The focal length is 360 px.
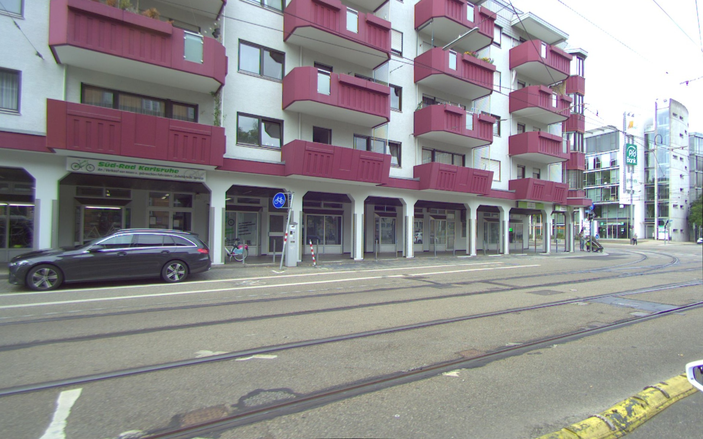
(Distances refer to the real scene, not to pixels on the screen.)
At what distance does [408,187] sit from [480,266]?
612 centimetres

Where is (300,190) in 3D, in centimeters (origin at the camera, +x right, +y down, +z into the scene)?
(-234, -131, 1551)

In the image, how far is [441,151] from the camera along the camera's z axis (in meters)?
20.7

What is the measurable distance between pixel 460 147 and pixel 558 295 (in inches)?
563

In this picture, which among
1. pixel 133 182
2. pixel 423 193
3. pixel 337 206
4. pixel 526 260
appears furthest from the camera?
pixel 337 206

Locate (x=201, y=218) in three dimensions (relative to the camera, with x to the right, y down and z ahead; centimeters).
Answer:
(-723, -16, 1704)

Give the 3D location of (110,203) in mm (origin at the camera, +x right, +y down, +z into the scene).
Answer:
(-10019, -754, 14816)

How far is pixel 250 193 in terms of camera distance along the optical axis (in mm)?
18264

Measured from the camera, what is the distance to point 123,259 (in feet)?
31.7

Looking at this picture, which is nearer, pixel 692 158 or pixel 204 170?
pixel 204 170

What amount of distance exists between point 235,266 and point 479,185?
1362 cm

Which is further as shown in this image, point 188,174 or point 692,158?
point 692,158

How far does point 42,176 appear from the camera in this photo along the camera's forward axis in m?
10.9

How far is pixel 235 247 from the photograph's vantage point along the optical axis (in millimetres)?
14715

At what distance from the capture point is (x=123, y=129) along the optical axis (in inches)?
427

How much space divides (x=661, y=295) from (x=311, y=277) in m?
8.74

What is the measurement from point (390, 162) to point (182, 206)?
1021cm

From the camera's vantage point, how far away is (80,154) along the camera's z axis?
11400mm

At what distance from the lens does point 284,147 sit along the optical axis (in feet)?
47.8

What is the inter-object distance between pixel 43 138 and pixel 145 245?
4.19 m

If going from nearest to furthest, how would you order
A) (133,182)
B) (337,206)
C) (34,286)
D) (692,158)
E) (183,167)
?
(34,286)
(183,167)
(133,182)
(337,206)
(692,158)

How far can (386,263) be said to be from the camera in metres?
15.7

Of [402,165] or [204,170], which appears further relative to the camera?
[402,165]
